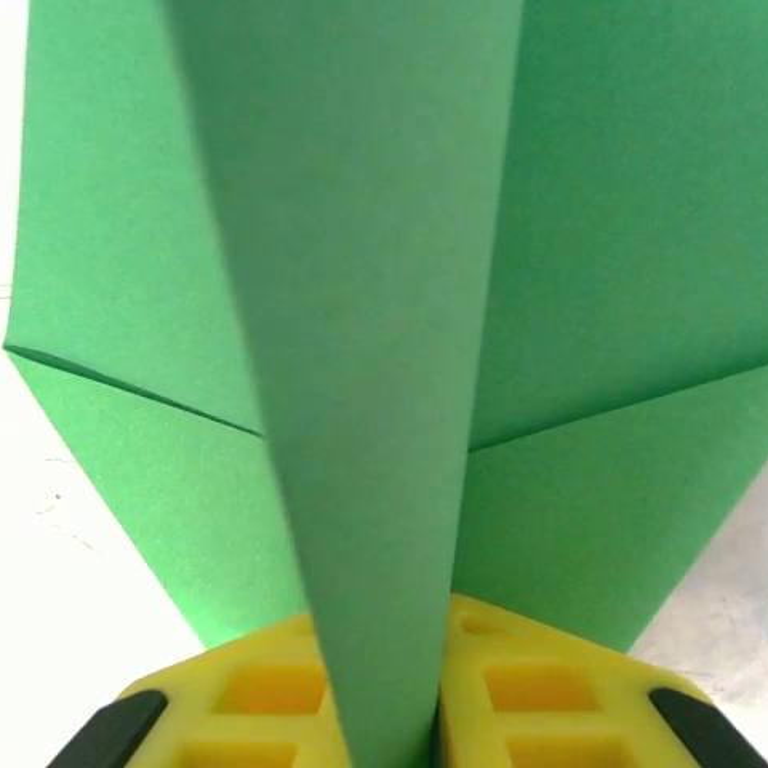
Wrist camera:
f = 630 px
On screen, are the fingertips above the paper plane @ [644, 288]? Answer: No.
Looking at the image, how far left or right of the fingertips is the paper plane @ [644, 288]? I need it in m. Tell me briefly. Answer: 0.027 m right, approximately.
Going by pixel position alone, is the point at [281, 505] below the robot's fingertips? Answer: No.
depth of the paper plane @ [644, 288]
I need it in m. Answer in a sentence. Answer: The depth is 0.072 m.
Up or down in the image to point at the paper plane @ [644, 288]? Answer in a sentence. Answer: Shift up.
